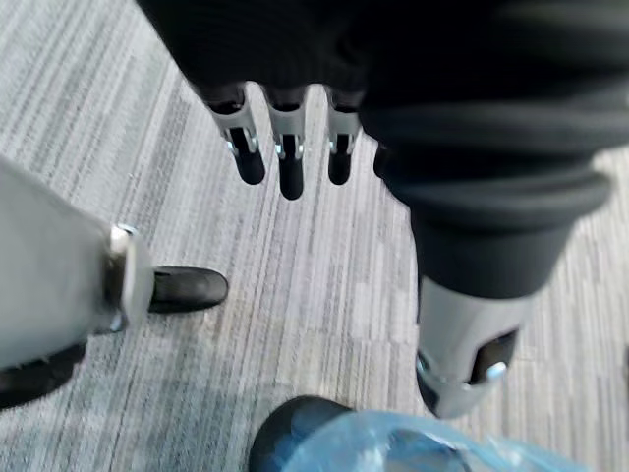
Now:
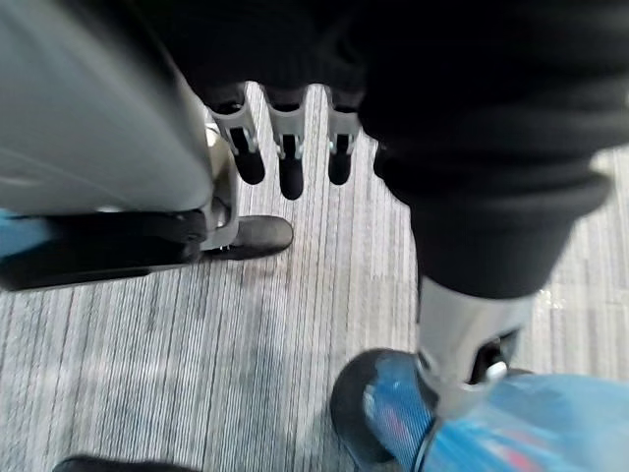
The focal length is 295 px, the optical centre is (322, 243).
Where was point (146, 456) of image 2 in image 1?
out of view
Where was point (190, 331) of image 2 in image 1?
[95, 388]
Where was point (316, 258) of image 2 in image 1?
[251, 309]
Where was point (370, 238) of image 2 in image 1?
[307, 290]
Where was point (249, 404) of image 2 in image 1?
[155, 470]
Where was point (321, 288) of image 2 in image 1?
[252, 341]
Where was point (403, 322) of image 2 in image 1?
[332, 376]
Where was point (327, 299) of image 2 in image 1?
[257, 352]
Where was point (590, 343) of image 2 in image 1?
[502, 397]
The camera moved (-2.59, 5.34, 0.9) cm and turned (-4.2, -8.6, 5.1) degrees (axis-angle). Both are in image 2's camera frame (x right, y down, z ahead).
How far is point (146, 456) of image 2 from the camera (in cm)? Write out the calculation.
In image 1: out of view, so can't triangulate
Depth ~ 38.8 cm
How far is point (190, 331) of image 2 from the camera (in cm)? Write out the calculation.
In image 1: (95, 388)
Lens distortion: small
With the camera's turn undone = (95, 388) rotated by (4.2, 8.6, -5.1) degrees = (175, 366)
Disparity in y = 366 - 331 = 35 px
Pixels from centre = 366 - 243 = 123 px
Depth = (focal length * move down - pixels from centre * move ahead) / disparity = (295 * 5.34 - 123 * 0.9) / 35 = (1575.3 - 110.7) / 35 = 1464.6 / 35 = 41.8 cm
